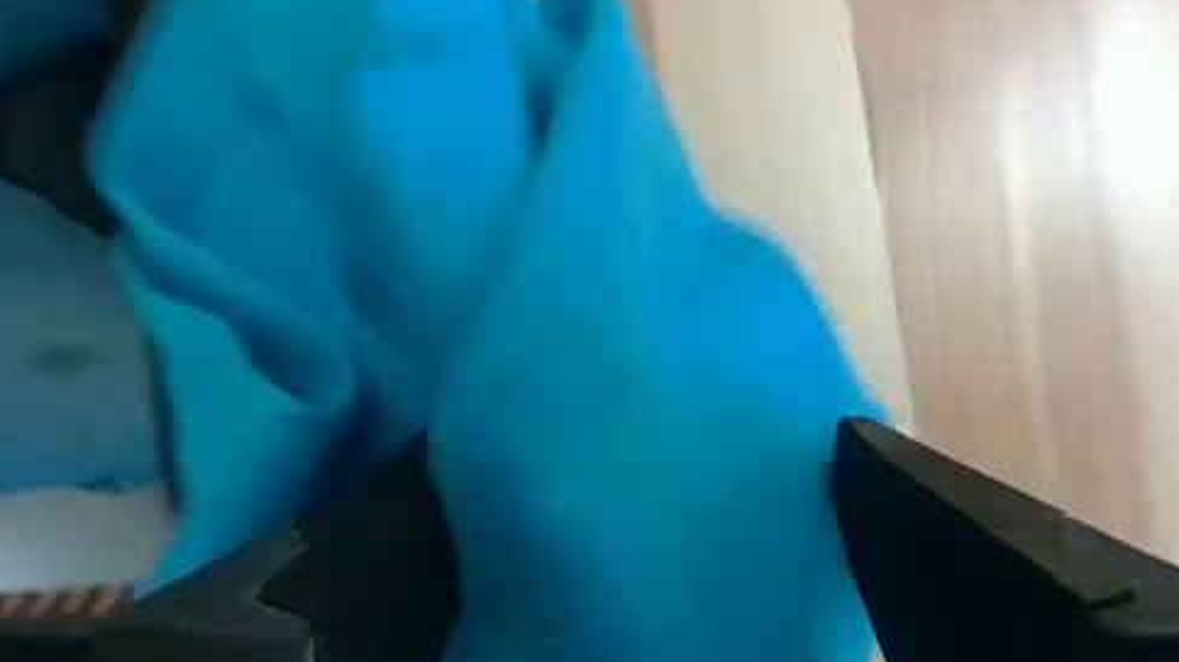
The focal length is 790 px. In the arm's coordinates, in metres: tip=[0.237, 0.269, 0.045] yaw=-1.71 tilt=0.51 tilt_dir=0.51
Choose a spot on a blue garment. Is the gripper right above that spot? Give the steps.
Blue garment: at (613, 365)
Going straight down, the gripper lands at: (648, 453)
Offset right in the picture ≈ 0.000 m
Offset up in the picture ≈ 0.012 m
Picture right, in the arm's axes = (cos(yaw), sin(yaw)) = (cos(-1.71), sin(-1.71)) = (-0.139, -0.990)
Picture up, in the arm's axes = (-sin(yaw), cos(yaw)) = (0.990, -0.139)
Move = offset right × picture right + offset up × picture up = 0.000 × (-0.139, -0.990) + 0.012 × (0.990, -0.139) = (0.012, -0.002) m
Goal = tip + move = (0.237, 0.269) + (0.012, -0.002) = (0.249, 0.267) m
Distance to move = √(0.012² + (-0.002)²) = 0.012 m
Lined up (within 0.02 m)? 0.012 < 0.02, so yes
